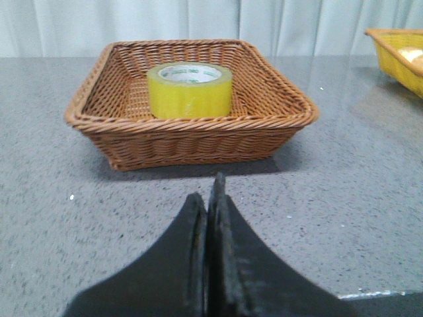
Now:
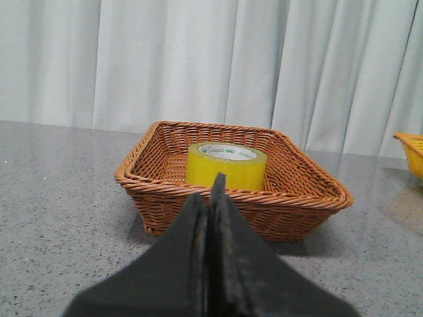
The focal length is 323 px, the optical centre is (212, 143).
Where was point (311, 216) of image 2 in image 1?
[277, 135]
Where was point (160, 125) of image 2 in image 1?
[114, 47]
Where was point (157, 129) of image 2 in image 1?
[112, 53]
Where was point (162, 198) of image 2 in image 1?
[121, 136]
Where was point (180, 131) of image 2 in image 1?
[139, 52]
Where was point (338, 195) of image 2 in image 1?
[304, 110]
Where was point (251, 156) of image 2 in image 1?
[216, 75]
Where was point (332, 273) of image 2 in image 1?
[299, 187]
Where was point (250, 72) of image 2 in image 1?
out of view
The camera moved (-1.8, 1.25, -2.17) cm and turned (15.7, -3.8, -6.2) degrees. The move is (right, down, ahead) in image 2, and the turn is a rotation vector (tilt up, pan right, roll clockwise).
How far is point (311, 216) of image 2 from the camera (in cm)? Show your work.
Match in image 1: (277, 135)
Lens distortion: small
Corrected for the turn = (277, 135) rotated by (-15.7, 3.8, 6.2) degrees = (298, 234)
Shift in y = 234 - 216 = 18 px
Pixels from centre = 234 - 143 = 91 px
Depth = (focal length × move down - pixels from centre × move ahead) / shift = (323 × 1.25 - 91 × (-2.17)) / 18 = (403.75 - (-197.47)) / 18 = 601.22 / 18 = 33.4 cm
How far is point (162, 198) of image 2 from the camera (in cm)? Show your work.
Match in image 1: (121, 136)
Lens distortion: small
Corrected for the turn = (121, 136) rotated by (-15.7, 3.8, 6.2) degrees = (138, 217)
Shift in x = 138 - 162 = -24 px
Pixels from centre = 138 - 212 = -74 px
Depth = (focal length × move right - pixels from centre × move ahead) / shift = (323 × (-1.8) - (-74) × (-2.17)) / (-24) = (-581.4 - 160.58) / (-24) = -741.98 / (-24) = 30.9 cm
